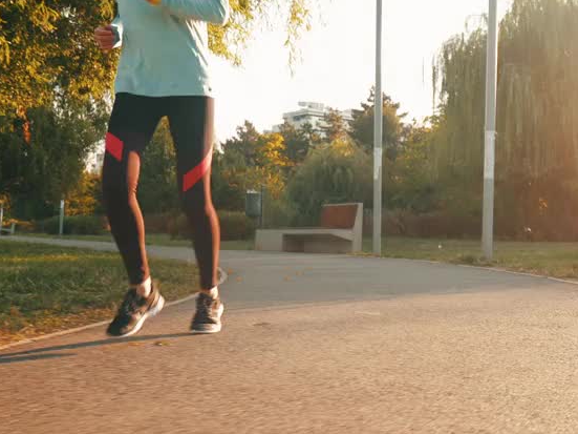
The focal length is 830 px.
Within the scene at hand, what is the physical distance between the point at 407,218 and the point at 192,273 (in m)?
19.2

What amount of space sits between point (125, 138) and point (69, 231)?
41860mm

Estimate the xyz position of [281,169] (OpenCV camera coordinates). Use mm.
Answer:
(-476, -3301, 57661)

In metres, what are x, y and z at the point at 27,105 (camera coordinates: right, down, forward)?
(-3.16, -1.36, 10.19)

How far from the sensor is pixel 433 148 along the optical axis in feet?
78.4

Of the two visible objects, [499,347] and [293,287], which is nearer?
[499,347]

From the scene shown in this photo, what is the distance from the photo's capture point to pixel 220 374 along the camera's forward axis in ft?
10.7

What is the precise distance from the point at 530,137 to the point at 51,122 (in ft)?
39.8

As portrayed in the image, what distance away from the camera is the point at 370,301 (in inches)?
246

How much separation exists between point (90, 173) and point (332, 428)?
19.5 m

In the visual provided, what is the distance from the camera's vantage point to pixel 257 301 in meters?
6.27

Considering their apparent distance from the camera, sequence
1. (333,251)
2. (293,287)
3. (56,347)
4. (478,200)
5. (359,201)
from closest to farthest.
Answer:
1. (56,347)
2. (293,287)
3. (333,251)
4. (478,200)
5. (359,201)

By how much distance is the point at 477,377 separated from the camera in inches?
128

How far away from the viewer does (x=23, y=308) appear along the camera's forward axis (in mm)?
5601

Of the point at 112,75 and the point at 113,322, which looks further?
the point at 112,75

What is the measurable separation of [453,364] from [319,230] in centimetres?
1659

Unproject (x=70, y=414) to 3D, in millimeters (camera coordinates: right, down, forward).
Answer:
(-664, 599, 2630)

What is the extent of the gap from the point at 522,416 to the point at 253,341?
1.67 metres

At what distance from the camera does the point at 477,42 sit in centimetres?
2271

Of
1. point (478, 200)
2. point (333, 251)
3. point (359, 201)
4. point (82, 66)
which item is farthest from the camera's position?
point (359, 201)

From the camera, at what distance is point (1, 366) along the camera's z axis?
339 cm

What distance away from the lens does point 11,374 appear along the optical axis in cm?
322

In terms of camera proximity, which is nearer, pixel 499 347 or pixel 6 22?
pixel 499 347
